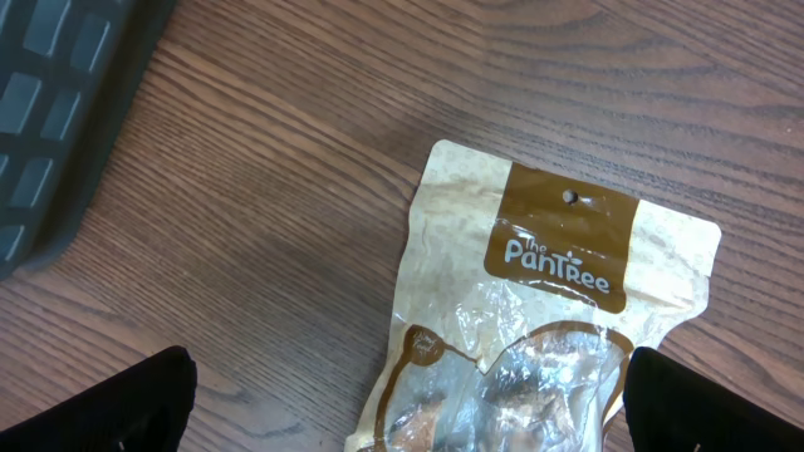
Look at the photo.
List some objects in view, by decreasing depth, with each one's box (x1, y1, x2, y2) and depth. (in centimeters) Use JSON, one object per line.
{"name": "plastic food pouch", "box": [345, 141, 721, 452], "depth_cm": 19.7}
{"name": "dark gray plastic basket", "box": [0, 0, 175, 279], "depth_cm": 18.4}

